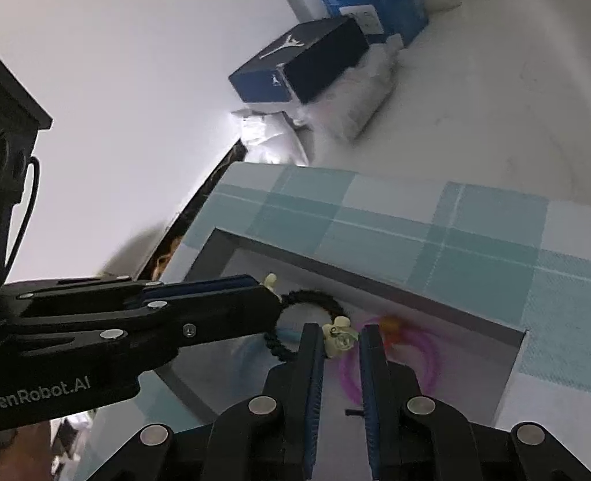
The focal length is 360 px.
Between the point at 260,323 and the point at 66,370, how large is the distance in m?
0.077

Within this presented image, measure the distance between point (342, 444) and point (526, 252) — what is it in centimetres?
14.8

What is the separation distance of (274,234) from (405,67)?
39.51 inches

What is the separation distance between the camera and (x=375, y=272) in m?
0.217

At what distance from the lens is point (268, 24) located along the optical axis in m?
1.019

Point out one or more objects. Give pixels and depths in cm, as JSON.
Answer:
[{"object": "cream flower charm", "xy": [339, 336], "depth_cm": 12.1}]

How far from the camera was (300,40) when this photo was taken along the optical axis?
0.923 meters

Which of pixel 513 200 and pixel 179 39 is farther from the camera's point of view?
pixel 179 39

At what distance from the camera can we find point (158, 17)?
2.588 ft

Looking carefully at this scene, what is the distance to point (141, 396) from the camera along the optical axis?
264 mm

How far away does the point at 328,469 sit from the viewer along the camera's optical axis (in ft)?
0.536

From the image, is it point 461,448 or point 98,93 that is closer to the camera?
point 461,448

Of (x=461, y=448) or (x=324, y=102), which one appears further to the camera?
(x=324, y=102)

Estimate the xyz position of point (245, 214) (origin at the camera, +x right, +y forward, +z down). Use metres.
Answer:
(-0.043, 0.307, -0.022)

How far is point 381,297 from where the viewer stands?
6.42 inches

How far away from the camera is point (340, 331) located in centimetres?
12.1

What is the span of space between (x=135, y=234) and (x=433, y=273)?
3.079 ft

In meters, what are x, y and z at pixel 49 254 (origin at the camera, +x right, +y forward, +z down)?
(-0.665, 0.792, 0.034)
